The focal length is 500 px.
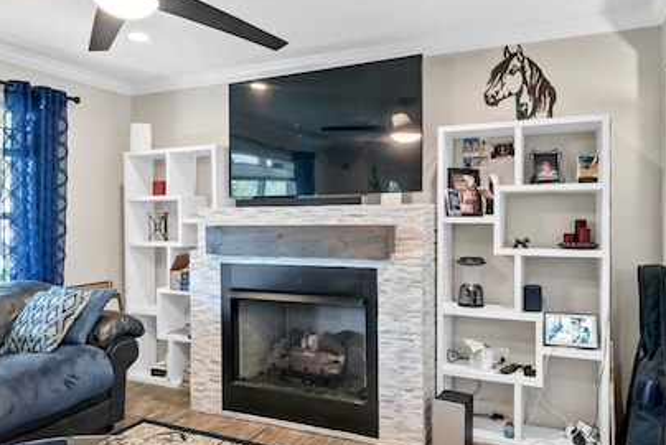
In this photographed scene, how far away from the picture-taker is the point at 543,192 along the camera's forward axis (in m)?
3.00

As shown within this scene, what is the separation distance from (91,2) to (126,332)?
6.57ft

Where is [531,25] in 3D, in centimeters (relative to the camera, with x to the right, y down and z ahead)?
(122, -121, 309)

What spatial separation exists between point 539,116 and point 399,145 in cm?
89

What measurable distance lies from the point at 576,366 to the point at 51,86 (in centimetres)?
423

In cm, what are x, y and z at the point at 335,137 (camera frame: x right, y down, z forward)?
(1, -57, 335)

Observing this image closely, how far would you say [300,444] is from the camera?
9.75 ft

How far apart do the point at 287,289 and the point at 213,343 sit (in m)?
0.72

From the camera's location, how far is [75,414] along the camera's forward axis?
289cm

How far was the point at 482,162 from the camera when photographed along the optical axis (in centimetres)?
324

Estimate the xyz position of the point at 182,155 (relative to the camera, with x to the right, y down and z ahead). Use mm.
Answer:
(-1250, -551, 4124)

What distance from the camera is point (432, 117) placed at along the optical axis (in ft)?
11.3

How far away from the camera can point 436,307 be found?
3.17 meters

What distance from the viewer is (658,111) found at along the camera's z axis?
2.91 meters

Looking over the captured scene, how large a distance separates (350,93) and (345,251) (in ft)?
3.48

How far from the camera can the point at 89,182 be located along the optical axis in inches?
163

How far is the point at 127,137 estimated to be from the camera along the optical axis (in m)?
4.54

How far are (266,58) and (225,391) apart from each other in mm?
2433
